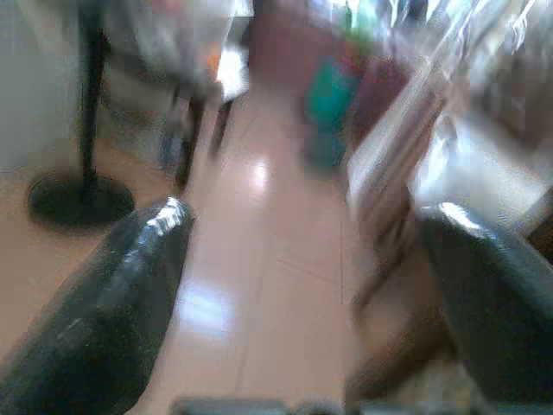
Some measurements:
### So how far is the surface at column 135, row 227 from the surface at column 418, row 183 in mm?
983

### Estimate the true distance between the surface at column 171, row 287 and the surface at column 232, row 347. I need it in mm.
913

### How far is the surface at column 493, row 41 from where the picture was taken in mm?
1123

